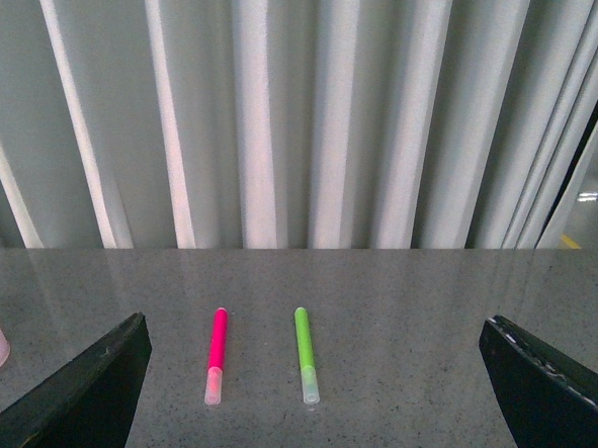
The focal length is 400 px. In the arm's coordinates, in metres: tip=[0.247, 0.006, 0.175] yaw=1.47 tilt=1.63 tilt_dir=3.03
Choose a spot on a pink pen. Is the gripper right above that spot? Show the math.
Pink pen: pixel (217, 351)
Where the gripper would land: below the image
Error right in the image: about -0.079 m
Error up in the image: about 0.262 m
Image right, in the arm's axes = (cos(yaw), sin(yaw)) = (cos(1.47), sin(1.47)) = (0.101, 0.995)
Image up, in the arm's axes = (-sin(yaw), cos(yaw)) = (-0.995, 0.101)
Move = error right * image right + error up * image up = -0.079 * (0.101, 0.995) + 0.262 * (-0.995, 0.101) = (-0.269, -0.052) m
Goal = tip + move = (0.247, 0.006) + (-0.269, -0.052) = (-0.022, -0.046) m
Distance to move = sqrt((-0.269)^2 + (-0.052)^2) = 0.274 m
Lined up (within 0.02 m)? 0.274 >= 0.02, so no
